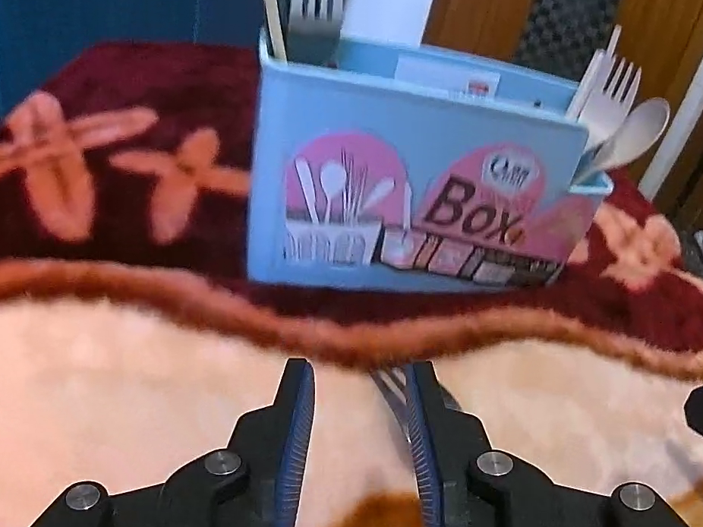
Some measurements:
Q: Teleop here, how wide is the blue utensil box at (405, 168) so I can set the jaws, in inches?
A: 4.9
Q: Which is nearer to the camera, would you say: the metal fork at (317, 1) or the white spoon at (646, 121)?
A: metal fork
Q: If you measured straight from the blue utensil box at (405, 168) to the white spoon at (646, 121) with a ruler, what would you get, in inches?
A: 6.2
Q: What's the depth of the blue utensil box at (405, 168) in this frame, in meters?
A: 0.190
